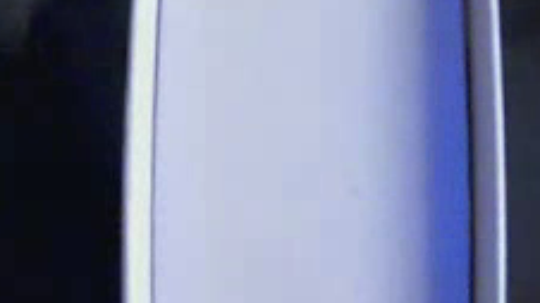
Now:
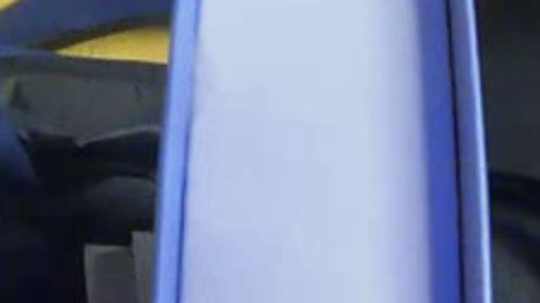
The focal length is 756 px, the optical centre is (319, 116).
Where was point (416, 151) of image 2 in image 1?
moved
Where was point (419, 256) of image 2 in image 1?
moved
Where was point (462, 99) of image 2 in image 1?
moved
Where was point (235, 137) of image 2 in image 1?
moved
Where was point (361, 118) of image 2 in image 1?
moved
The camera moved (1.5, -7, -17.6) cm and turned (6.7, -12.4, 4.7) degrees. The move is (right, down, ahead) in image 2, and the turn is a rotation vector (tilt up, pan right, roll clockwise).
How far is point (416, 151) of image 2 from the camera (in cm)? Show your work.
Match in image 1: it moved, so can't triangulate
Depth ≈ 10.9 cm
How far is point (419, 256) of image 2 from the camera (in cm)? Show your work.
Match in image 1: it moved, so can't triangulate
Depth ≈ 10.2 cm
